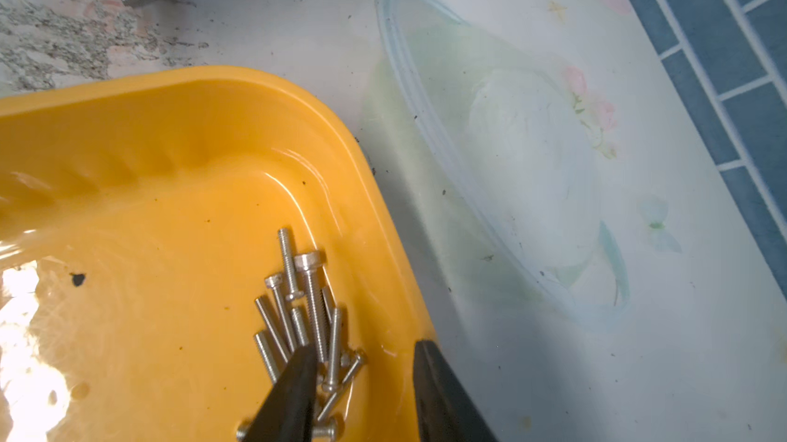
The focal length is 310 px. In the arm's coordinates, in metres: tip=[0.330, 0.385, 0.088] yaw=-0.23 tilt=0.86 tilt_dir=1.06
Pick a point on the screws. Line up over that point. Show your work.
Screws: at (313, 306)
Where the gripper would land: (316, 332)
Gap right in the image ≈ -0.003 m
Gap up in the image ≈ 0.011 m
Image right, in the arm's axes = (cos(yaw), sin(yaw)) = (cos(-0.23), sin(-0.23)) = (0.974, -0.228)
Image up, in the arm's axes = (-sin(yaw), cos(yaw)) = (0.228, 0.974)
Move = gap right * image right + gap up * image up = -0.003 * (0.974, -0.228) + 0.011 * (0.228, 0.974) = (0.000, 0.011) m
Target = tip + move = (0.330, 0.385) + (0.000, 0.011) = (0.330, 0.396) m
Distance to move = sqrt(0.000^2 + 0.011^2) = 0.011 m
Already lined up (within 0.02 m)? 0.011 < 0.02, so yes
